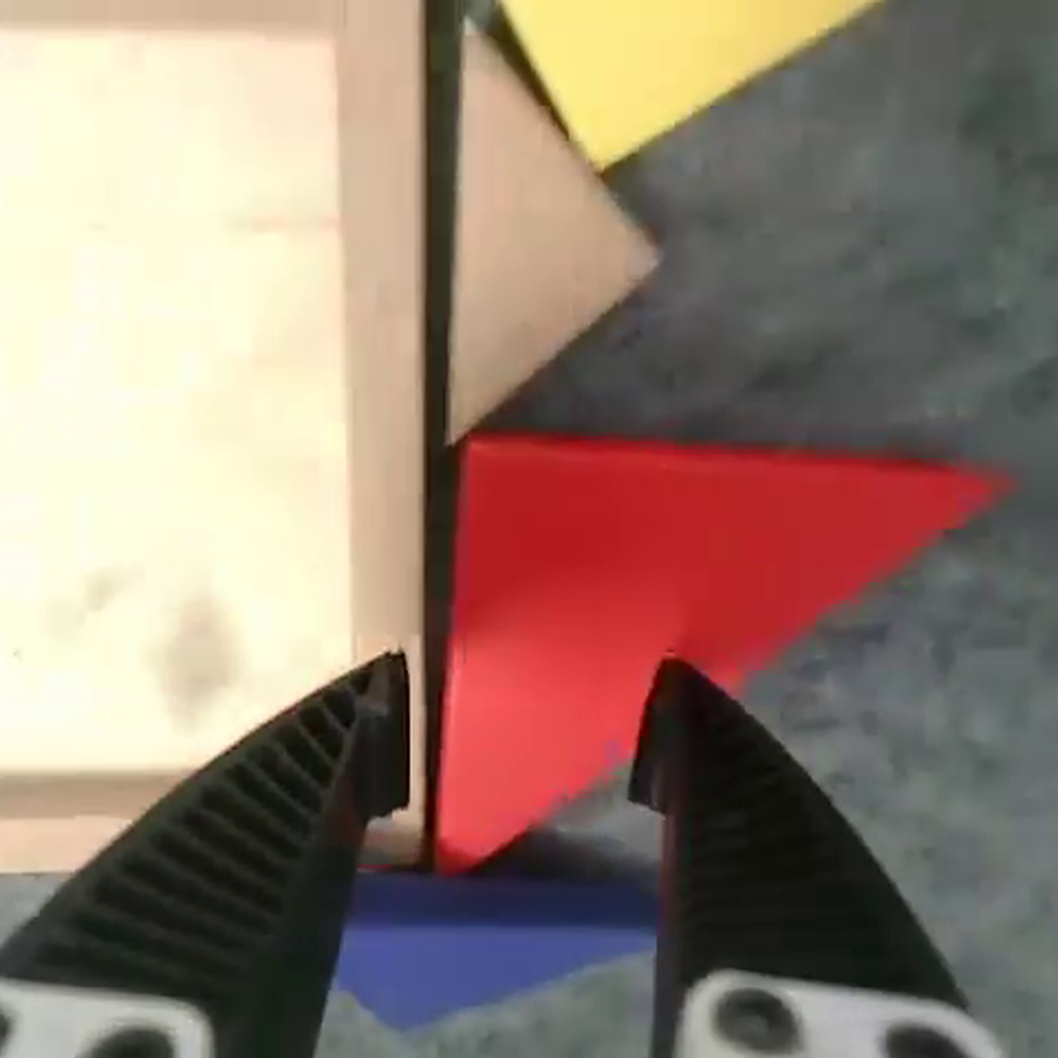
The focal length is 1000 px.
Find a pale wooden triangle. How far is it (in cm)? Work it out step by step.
Location: (530, 252)
Edge pixels: (460, 234), (652, 243)
Size in the image = √((652 − 460)² + (243 − 234)²) = 192 px
Actual size ≈ 2.4 cm
Depth = focal length × actual size / size in the image = 1000 × 2.4 / 192 = 12.5 cm
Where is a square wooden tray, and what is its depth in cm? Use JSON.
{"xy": [386, 331], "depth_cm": 12.4}
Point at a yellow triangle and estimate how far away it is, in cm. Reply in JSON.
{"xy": [662, 67], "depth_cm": 11.3}
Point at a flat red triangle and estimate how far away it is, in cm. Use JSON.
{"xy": [640, 583], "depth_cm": 13.3}
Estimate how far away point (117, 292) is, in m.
0.128
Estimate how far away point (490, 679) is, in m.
0.138
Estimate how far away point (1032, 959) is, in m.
0.165
